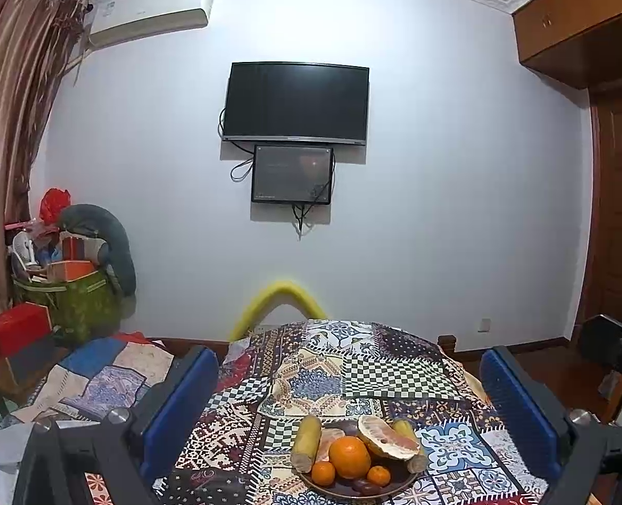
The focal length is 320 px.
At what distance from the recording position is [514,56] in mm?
1503

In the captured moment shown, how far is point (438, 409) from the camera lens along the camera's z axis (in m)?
0.57

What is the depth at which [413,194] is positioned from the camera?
164.6 cm

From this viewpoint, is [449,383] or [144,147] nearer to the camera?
[449,383]

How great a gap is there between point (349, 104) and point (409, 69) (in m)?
0.46

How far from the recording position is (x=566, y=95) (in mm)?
1545

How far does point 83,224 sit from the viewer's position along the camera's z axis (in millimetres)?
1418

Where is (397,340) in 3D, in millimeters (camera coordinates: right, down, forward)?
(245, 254, 864)

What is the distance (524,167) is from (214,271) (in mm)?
1971

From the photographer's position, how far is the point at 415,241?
1.69 meters

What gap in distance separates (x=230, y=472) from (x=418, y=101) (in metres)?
1.81

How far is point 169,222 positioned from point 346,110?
1112mm

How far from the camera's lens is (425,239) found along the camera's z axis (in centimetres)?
169.0

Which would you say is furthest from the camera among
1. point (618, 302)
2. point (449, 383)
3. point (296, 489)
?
point (618, 302)

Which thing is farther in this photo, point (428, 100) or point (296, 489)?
point (428, 100)

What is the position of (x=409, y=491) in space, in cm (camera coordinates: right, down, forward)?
(12.5, 33.3, 33.4)

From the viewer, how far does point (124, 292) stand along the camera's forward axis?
1588 millimetres

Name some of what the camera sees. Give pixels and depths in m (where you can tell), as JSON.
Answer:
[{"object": "TV", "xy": [296, 104], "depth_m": 1.486}, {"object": "green bag", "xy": [76, 302]}]
